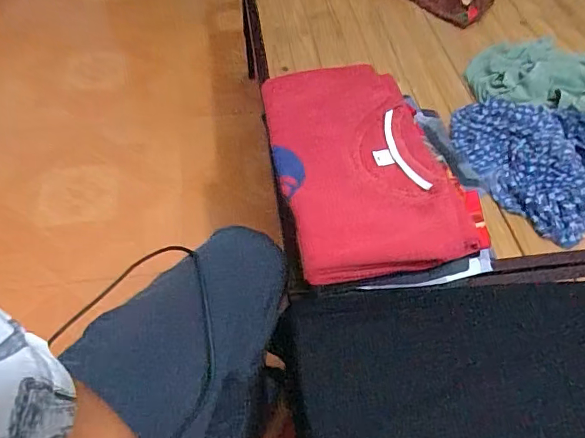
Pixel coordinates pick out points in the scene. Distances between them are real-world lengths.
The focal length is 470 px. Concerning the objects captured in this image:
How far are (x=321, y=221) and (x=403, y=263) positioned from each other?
106mm

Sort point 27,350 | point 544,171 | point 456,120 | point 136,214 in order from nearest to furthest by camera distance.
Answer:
point 27,350, point 544,171, point 456,120, point 136,214

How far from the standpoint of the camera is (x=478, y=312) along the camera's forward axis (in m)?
0.594

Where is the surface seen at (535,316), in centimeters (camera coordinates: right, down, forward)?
(30.8, 12.4, 59.1)

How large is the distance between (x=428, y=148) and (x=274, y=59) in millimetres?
554

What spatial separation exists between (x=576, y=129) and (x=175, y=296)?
66.2 centimetres

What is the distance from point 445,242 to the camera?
0.494 m

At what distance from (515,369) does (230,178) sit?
0.819m

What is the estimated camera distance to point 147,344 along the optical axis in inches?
20.74

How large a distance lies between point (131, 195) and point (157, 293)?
731mm

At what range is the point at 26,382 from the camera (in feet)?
0.925

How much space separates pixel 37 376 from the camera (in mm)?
290

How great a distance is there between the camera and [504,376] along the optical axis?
1.953 feet

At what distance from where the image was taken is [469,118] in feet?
2.531

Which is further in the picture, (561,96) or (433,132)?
(561,96)

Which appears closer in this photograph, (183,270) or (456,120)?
(183,270)

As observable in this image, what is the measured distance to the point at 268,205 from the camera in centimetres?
116.0

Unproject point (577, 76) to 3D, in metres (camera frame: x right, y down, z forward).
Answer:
(0.498, -0.249, 0.814)

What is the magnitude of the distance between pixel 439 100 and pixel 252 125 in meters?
0.493

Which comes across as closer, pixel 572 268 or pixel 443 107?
pixel 572 268

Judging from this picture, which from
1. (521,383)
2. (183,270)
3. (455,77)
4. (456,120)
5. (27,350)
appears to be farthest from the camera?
(455,77)

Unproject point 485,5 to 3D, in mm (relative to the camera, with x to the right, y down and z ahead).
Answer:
(419, -465, 1016)

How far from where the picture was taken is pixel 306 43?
3.397 ft
